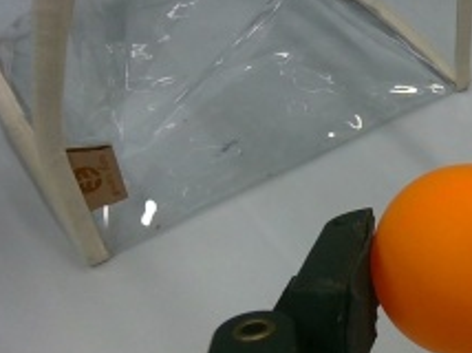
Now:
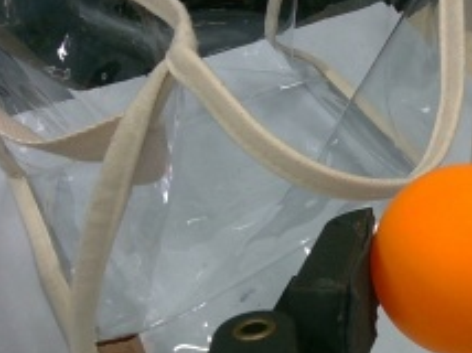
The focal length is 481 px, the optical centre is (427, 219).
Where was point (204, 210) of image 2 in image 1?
[179, 73]
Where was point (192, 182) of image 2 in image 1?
[166, 49]
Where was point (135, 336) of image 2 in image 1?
[108, 147]
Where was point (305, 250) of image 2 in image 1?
[288, 107]
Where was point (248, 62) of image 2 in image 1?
out of view
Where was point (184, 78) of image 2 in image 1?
out of view
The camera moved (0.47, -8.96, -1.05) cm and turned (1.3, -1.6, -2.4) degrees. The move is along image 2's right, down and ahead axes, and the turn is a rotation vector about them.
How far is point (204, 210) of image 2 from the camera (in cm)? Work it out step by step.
In image 1: (179, 73)
Lens distortion: small
With the camera's turn undone = (179, 73) rotated by (-1.3, 1.6, 2.4) degrees = (203, 77)
Parallax in y = 77 - 210 = -133 px
Pixels from centre = 77 - 219 = -142 px
Depth = (focal length · move down - pixels from centre · move ahead) / parallax = (481 · (-8.96) - (-142) · (-1.05)) / (-133) = (-4309.76 - 149.1) / (-133) = -4458.86 / (-133) = 33.5 cm
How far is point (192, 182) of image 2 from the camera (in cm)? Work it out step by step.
In image 1: (166, 49)
Lens distortion: small
With the camera's turn undone = (166, 49) rotated by (-1.3, 1.6, 2.4) degrees = (192, 53)
Parallax in y = 53 - 182 = -129 px
Pixels from centre = 53 - 219 = -166 px
Depth = (focal length · move down - pixels from centre · move ahead) / parallax = (481 · (-8.96) - (-166) · (-1.05)) / (-129) = (-4309.76 - 174.3) / (-129) = -4484.06 / (-129) = 34.8 cm
